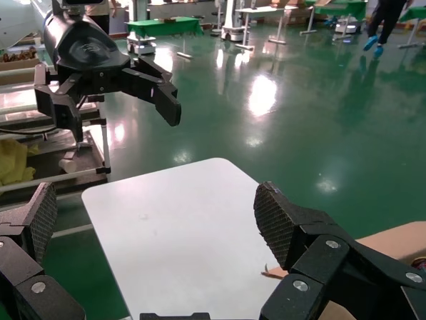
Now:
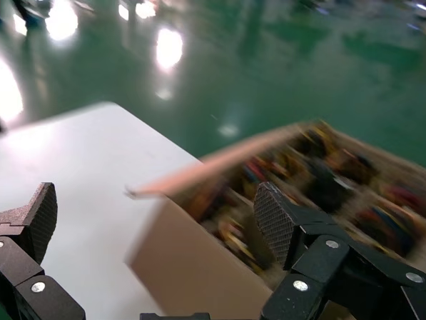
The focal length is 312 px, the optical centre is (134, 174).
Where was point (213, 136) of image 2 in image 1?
[312, 192]
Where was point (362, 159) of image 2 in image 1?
out of view
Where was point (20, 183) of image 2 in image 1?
[134, 229]
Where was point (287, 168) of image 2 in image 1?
out of view
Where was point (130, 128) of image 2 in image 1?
[240, 184]
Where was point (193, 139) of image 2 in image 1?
[291, 194]
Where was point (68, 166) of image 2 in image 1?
[179, 218]
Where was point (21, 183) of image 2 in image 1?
[135, 230]
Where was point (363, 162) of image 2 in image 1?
out of view
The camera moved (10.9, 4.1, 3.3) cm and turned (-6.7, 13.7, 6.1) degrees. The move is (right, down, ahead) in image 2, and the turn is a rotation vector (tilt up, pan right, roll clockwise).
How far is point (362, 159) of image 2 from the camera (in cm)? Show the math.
In image 1: out of view, so can't triangulate
Estimated depth ~ 52.0 cm
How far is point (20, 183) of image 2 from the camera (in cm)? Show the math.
In image 1: (134, 229)
Lens distortion: small
Corrected for the turn = (134, 229) rotated by (6.7, -13.7, -6.1) degrees = (63, 197)
Disparity in x = 63 - 20 = 43 px
Pixels from centre = 63 - 134 = -71 px
Depth = (focal length * move right - pixels from centre * move ahead) / disparity = (312 * 10.9 - (-71) * 3.3) / 43 = (3400.8 - (-234.3)) / 43 = 3635.1 / 43 = 84.5 cm
